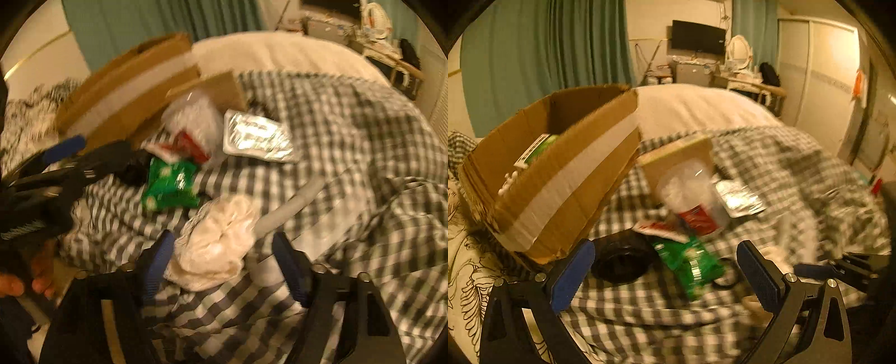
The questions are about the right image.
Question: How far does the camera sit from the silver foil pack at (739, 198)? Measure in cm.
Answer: It's about 23.5 cm away.

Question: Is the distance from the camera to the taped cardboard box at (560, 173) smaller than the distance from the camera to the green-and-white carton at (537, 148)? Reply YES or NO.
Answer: YES.

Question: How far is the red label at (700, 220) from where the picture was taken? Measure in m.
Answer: I'd say 0.196 m.

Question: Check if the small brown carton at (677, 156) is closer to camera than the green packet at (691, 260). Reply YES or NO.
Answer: NO.

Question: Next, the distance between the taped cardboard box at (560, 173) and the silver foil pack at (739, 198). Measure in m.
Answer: Around 0.228 m.

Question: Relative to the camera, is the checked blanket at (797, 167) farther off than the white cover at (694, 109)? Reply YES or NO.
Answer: NO.

